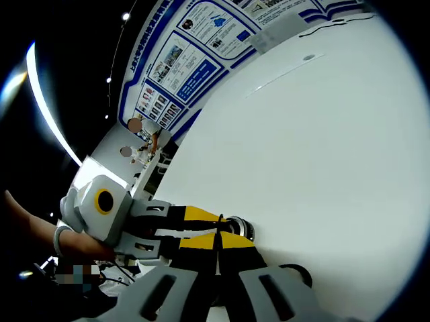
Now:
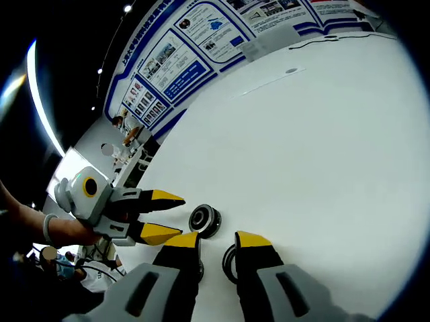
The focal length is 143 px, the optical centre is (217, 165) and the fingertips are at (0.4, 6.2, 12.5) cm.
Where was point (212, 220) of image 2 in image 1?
[245, 234]
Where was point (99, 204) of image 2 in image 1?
[117, 221]
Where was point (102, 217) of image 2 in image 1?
[123, 234]
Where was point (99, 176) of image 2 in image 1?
[116, 185]
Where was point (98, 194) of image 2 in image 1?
[115, 209]
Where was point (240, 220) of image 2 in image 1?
[269, 229]
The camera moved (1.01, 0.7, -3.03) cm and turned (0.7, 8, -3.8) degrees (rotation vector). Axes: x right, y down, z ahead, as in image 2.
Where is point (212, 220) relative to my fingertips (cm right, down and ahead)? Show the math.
Same point in image 1: (245, 234)
Lens distortion: too large to triangulate
Depth by eye ≈ 16.0 cm
Right of the camera ≈ -0.6 cm
Down from the camera ≈ 6.5 cm
Offset = (right, down, depth) - fingertips = (-0.6, 6.5, 16.0) - (0.4, 6.2, 12.5) = (-1.0, 0.3, 3.5) cm
Would closing now pinch that exact spot? no
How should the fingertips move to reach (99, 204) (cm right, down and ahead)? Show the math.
Same point in image 1: (117, 221)
Lens distortion: too large to triangulate
Depth by eye ≈ 14.4 cm
Right of the camera ≈ -16.8 cm
Down from the camera ≈ 5.6 cm
Offset = (right, down, depth) - fingertips = (-16.8, 5.6, 14.4) - (0.4, 6.2, 12.5) = (-17.2, -0.6, 1.9) cm
Would closing now pinch that exact spot? no
